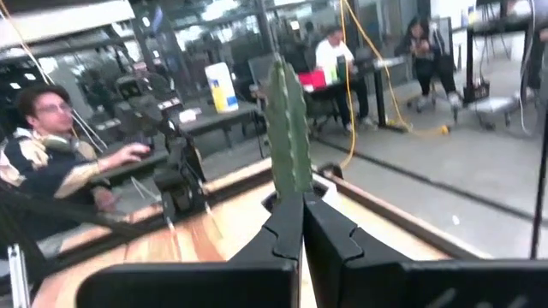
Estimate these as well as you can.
- the person seen at (42, 154) camera distance: 1.2m
- the spot at (473, 40) depth: 2.9m
- the green cactus camera distance: 0.4m
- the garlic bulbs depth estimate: Not visible
